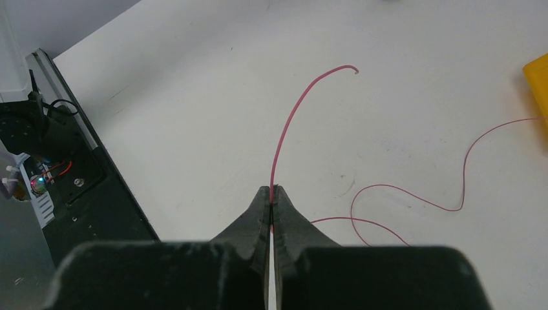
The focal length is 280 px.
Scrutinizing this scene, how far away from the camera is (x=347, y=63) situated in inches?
17.04

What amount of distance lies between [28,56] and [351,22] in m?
0.681

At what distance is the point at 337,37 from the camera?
1.505 feet

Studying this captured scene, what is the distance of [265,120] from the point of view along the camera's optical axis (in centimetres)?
41.6

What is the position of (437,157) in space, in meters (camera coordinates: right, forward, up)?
(0.204, 0.346, 0.000)

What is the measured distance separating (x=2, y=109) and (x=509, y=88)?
25.69 inches

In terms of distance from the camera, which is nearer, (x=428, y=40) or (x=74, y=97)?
(x=428, y=40)

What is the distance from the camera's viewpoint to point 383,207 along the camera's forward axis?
0.333 meters

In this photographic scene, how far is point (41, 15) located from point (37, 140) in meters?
0.354

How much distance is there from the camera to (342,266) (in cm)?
3.1

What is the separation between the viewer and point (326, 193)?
0.353 meters

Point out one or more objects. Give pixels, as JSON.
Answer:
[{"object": "thin pink-red cable", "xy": [287, 123]}]

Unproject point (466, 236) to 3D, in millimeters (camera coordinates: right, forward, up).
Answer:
(211, 303, -87)

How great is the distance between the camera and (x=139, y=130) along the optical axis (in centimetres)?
45.4

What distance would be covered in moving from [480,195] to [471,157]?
0.159ft

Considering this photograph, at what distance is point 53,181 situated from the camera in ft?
1.425

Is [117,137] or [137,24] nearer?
[117,137]

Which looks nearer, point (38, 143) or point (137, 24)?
point (38, 143)
